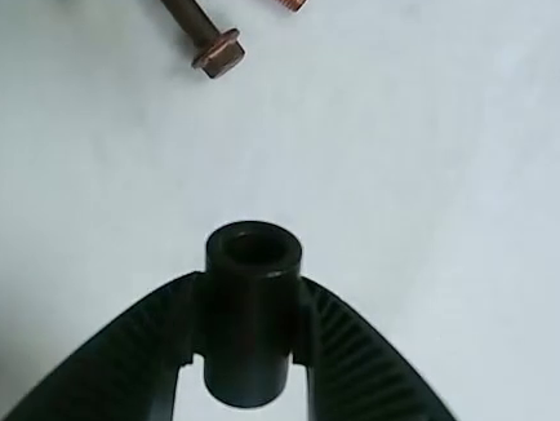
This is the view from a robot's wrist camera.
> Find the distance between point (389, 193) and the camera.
23 centimeters
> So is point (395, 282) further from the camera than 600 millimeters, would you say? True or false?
False
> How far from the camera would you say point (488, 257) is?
24 centimeters
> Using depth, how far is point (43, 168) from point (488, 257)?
18 centimeters
